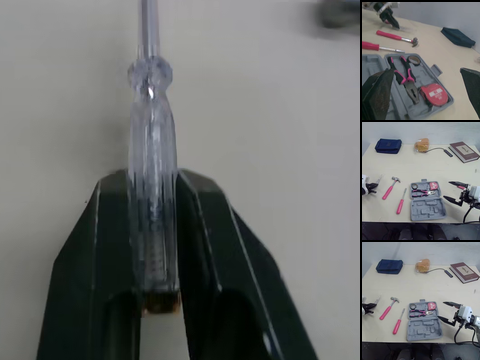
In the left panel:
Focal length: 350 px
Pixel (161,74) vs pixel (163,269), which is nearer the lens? pixel (163,269)
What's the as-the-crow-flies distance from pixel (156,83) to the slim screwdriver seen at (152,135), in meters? 0.017
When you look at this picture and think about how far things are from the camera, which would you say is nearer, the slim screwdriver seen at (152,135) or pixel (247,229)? pixel (247,229)
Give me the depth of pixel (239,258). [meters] 0.063
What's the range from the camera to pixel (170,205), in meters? 0.089
